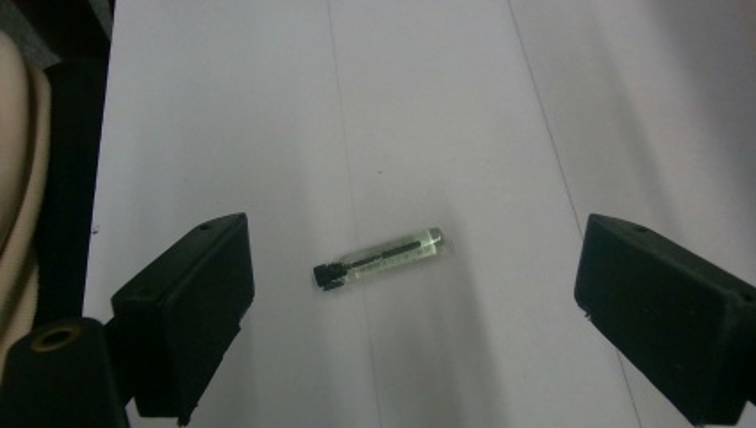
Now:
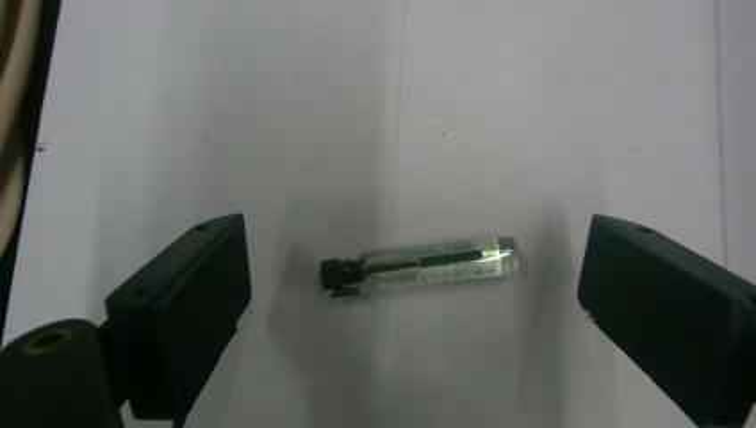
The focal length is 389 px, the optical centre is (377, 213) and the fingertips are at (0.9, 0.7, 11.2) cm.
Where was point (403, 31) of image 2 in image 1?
[342, 112]
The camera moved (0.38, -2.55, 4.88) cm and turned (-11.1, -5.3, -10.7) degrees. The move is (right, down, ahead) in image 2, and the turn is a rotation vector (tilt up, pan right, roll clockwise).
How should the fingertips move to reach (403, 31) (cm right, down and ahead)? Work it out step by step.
Match in image 1: (342, 112)
Lens distortion: small
Without the rotation = (342, 112) rotated by (11.1, 5.3, 10.7) degrees = (405, 25)
Parallax in y = 25 - 31 = -6 px, too small to triangulate
Depth ~ 11.8 cm
Right of the camera = (x - centre x) * depth / focal length = (403 - 377) * 11.8 / 389 = 0.8 cm
Down from the camera = (y - centre y) * depth / focal length = (31 - 213) * 11.8 / 389 = -5.5 cm
From the fingertips = (right, down, depth) - fingertips = (0.8, -5.5, 11.8) - (0.9, 0.7, 11.2) = (-0.1, -6.2, 0.6) cm
Is that point where the fingertips would close? no
